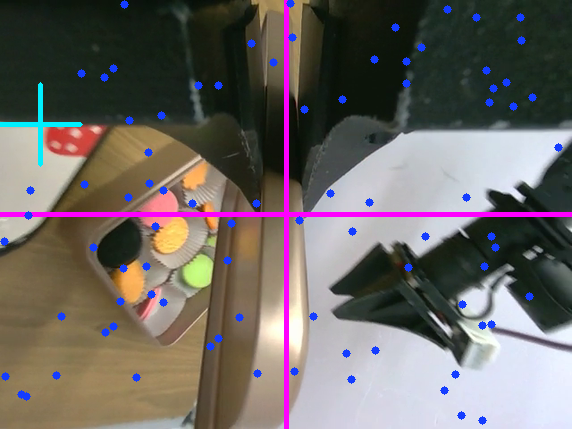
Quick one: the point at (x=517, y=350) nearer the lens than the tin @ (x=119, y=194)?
No
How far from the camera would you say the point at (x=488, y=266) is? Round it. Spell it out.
Thirty-three centimetres
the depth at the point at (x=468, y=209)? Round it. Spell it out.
Sixty-one centimetres
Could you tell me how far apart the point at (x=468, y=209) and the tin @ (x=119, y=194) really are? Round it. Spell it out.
Fifty-six centimetres
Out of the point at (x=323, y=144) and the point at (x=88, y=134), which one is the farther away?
The point at (x=88, y=134)
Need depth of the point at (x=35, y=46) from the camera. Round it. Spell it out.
Three centimetres
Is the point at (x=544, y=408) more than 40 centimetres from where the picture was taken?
Yes
